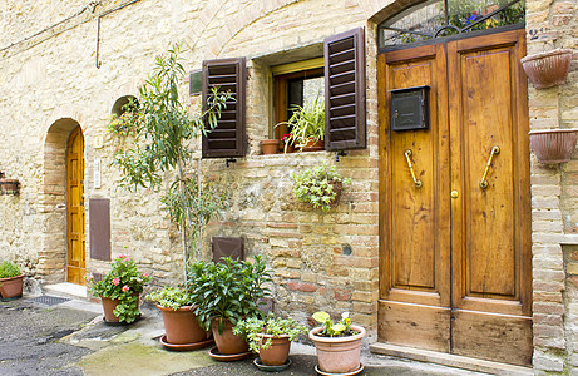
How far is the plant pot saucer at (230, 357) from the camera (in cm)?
409.4
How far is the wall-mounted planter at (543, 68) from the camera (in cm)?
320.7
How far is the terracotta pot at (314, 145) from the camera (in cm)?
454.3
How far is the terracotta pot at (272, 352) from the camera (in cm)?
385.2
